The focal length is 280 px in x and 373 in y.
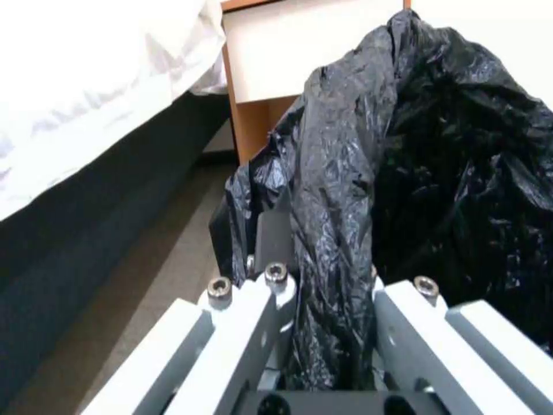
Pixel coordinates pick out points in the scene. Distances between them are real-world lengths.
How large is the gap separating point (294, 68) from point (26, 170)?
0.49 meters

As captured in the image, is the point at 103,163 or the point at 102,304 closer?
the point at 103,163

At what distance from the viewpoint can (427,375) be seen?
6.9 cm

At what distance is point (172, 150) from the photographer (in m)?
0.61

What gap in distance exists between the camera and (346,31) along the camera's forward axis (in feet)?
1.87

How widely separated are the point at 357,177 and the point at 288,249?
32 millimetres

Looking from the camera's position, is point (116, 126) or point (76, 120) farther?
point (116, 126)

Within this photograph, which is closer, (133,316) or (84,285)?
(84,285)

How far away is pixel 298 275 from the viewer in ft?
0.32

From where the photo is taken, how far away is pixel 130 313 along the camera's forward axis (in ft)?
2.11

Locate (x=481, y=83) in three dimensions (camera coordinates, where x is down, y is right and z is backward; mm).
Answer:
(-47, 105, -141)

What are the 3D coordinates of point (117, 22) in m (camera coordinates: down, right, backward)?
(-0.184, -0.209, -0.372)

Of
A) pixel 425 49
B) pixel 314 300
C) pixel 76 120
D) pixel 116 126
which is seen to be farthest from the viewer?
pixel 116 126

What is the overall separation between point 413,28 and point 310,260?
0.10 meters

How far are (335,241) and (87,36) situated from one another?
371mm

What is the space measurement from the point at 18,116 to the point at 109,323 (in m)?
0.47

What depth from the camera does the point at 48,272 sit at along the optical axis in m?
0.34

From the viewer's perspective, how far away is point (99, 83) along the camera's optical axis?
1.137ft

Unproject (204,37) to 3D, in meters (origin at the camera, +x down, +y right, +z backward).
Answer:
(-0.247, -0.135, -0.544)

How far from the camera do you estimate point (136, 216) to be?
19.66 inches

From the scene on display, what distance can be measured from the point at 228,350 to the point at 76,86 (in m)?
0.35

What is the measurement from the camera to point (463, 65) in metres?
0.14

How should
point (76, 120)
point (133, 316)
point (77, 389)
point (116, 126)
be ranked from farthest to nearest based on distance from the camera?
point (133, 316)
point (77, 389)
point (116, 126)
point (76, 120)
